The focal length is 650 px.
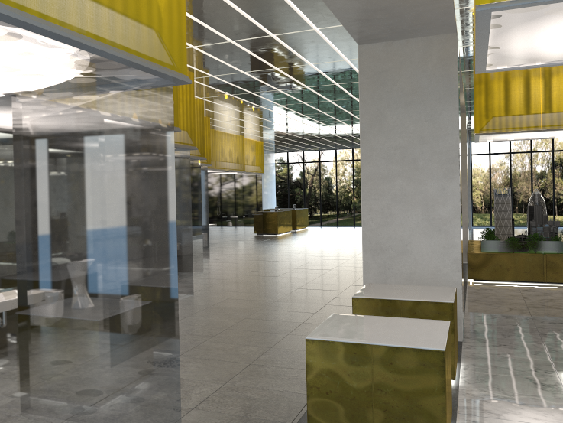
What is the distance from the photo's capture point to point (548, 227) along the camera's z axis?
2215 cm

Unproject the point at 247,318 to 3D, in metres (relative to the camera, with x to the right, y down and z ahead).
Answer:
(-0.75, 2.28, 14.25)

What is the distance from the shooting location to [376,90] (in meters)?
12.9

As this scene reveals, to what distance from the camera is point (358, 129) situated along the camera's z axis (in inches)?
1445

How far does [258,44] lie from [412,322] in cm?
835

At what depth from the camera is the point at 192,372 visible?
979cm

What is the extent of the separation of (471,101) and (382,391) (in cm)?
2175

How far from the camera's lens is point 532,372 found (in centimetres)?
1076

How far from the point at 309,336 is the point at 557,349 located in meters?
6.64

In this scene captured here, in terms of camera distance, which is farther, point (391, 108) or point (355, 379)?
point (391, 108)

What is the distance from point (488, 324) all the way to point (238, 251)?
17.7 metres

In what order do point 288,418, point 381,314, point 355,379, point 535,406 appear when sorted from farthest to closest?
point 381,314
point 535,406
point 288,418
point 355,379

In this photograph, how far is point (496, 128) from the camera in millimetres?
20035

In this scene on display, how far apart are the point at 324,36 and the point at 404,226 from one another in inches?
178

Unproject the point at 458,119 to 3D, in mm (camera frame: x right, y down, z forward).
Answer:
(2935, -1594, 12588)

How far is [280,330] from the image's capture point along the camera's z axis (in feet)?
43.2

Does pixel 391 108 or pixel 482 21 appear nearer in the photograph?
pixel 482 21

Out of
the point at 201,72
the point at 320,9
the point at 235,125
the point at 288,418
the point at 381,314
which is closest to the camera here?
the point at 288,418

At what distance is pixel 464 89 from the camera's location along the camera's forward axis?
20976 millimetres

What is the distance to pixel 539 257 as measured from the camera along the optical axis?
796 inches

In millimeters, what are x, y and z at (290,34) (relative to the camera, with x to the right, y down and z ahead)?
(165, -3624, 13942)

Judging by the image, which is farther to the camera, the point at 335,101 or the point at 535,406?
the point at 335,101

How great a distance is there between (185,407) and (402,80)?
24.3 ft
